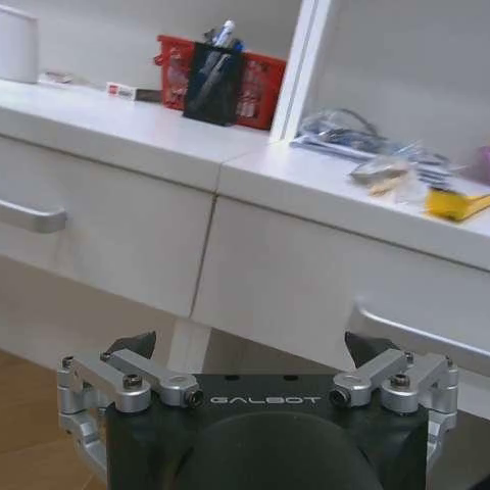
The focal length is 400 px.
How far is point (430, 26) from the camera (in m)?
0.695
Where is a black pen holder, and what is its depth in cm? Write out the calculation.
Position in the image: (217, 66)
Edge pixels: (189, 80), (239, 89)
Size in the image = sqrt((239 - 189)^2 + (89 - 80)^2) = 51 px
Actual size: about 8.2 cm
Depth = focal length * actual size / size in the image = 400 * 8.2 / 51 = 64.3 cm
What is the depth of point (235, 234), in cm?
33.5
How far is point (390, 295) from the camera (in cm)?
31.9
